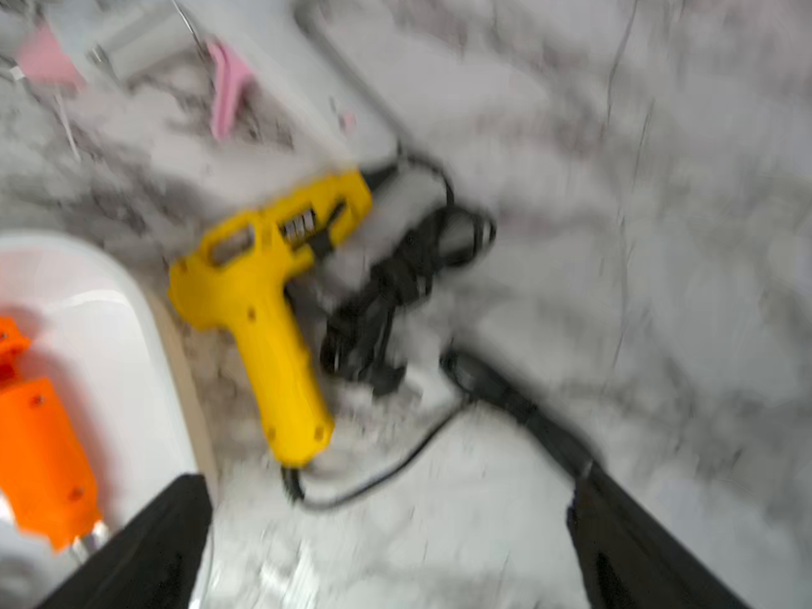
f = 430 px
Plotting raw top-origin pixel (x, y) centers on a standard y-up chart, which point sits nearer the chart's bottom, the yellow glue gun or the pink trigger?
the pink trigger
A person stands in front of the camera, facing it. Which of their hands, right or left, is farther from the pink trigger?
left
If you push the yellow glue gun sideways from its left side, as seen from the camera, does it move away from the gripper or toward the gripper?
toward the gripper
